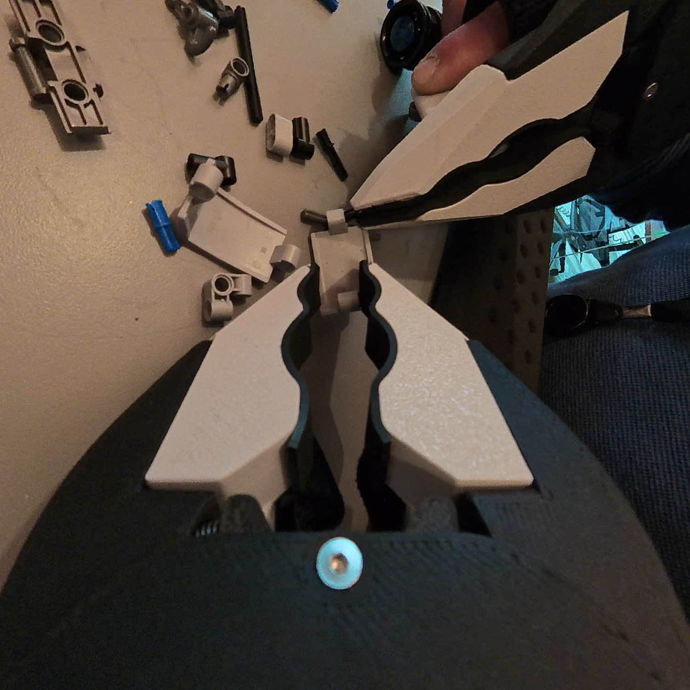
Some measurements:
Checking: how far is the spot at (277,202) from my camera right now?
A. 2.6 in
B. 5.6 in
B

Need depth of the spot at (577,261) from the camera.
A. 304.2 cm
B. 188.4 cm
A

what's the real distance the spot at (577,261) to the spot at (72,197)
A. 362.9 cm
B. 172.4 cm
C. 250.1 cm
A

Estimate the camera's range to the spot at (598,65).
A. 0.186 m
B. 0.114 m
B

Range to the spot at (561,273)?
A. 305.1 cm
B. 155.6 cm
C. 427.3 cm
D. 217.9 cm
A

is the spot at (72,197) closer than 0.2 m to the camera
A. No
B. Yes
B

